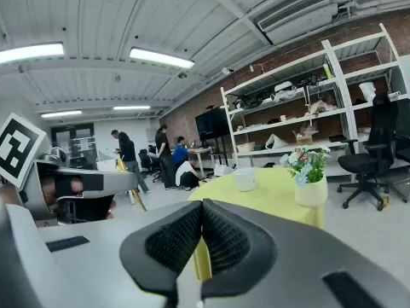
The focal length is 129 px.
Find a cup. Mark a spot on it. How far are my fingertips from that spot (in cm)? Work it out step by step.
Where the fingertips would meet: pixel (193, 197), depth ≈ 10.7 cm
Cup: pixel (245, 179), depth ≈ 58.2 cm
Ahead = object depth - fingertip depth = 58.2 - 10.7 = 47.5 cm
Right of the fingertips ≈ 21.9 cm
Down from the fingertips ≈ 15.4 cm
Total distance = √(ahead² + right² + down²) = √(47.5² + 21.9² + 15.4²) = 54.5 cm
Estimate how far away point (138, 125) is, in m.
6.122
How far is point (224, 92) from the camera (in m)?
2.719
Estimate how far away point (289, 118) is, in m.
2.377
